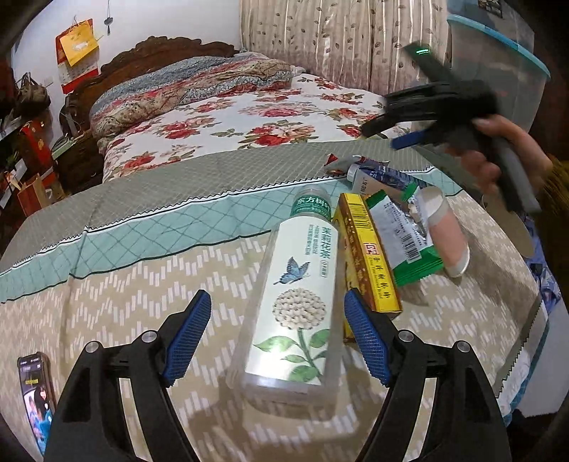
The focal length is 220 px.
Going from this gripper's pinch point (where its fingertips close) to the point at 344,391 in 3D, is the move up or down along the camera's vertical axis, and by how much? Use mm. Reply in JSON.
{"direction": "down", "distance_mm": 84}

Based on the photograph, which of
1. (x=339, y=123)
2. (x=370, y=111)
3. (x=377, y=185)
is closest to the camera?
(x=377, y=185)

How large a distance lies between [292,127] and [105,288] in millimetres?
693

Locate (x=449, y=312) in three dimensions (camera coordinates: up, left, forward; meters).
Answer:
(-0.080, -0.184, 0.172)

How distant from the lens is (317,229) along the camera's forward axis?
159 mm

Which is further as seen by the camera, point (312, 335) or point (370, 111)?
point (370, 111)

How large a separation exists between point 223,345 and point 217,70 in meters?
1.88

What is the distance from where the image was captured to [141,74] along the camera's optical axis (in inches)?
47.58

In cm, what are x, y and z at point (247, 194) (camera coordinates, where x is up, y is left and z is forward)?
(6.2, 4.4, 29.8)

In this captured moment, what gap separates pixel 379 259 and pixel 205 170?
0.32 metres

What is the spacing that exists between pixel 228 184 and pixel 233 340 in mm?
227

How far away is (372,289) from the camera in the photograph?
0.424 ft

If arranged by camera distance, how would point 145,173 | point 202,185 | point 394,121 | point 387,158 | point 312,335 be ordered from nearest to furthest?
point 312,335 < point 394,121 < point 202,185 < point 145,173 < point 387,158

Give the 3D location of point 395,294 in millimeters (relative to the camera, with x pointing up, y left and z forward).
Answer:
(-37, -77, 127)

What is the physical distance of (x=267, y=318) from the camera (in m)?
0.11

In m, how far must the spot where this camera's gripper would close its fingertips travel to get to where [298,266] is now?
0.02

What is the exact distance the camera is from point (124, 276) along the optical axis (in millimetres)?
192

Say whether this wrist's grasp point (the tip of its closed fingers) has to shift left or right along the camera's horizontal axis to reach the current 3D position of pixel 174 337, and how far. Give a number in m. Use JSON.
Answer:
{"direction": "left", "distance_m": 0.041}

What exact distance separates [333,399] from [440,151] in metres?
0.70

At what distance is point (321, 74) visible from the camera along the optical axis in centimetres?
129.6

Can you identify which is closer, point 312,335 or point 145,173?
point 312,335

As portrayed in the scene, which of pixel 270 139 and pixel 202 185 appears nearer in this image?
pixel 202 185

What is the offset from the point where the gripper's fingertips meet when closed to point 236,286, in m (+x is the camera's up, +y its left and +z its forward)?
(-0.009, 0.039, 0.065)

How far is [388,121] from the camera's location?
0.19 metres

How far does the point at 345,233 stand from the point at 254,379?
0.14 metres

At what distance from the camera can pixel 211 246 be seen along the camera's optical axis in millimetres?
228

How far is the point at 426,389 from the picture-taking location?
124 millimetres
